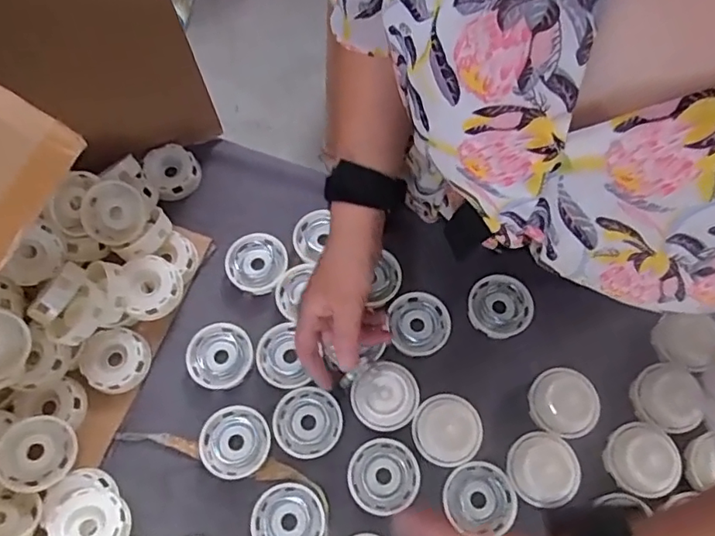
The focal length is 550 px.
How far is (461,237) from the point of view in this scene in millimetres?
451

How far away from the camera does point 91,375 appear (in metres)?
0.501

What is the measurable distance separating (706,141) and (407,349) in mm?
345

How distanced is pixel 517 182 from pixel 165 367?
0.383 m

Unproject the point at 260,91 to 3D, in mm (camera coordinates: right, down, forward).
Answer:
(-220, -403, 1255)

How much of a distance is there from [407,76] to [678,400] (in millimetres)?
394

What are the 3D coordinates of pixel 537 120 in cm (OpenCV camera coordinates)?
(8.5, -6.9, 26.0)

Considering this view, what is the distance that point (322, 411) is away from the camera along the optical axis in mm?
509

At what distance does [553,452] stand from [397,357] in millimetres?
158

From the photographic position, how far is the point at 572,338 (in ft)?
1.807

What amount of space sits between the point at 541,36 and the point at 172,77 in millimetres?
366

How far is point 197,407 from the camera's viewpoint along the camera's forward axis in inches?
19.92

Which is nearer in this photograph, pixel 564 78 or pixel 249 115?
pixel 564 78

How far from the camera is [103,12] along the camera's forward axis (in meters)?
0.410

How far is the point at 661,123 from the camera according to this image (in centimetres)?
22.9

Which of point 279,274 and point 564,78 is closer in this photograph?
point 564,78

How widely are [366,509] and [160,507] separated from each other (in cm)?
18.5

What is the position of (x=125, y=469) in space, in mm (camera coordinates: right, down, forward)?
(-209, 182, 499)

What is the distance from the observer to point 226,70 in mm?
1212

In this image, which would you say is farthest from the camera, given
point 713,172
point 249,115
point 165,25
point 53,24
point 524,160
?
point 249,115

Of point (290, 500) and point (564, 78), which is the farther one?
point (290, 500)

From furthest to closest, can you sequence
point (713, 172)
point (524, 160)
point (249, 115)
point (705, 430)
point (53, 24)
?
point (249, 115) > point (705, 430) > point (53, 24) > point (524, 160) > point (713, 172)

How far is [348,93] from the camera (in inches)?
15.44
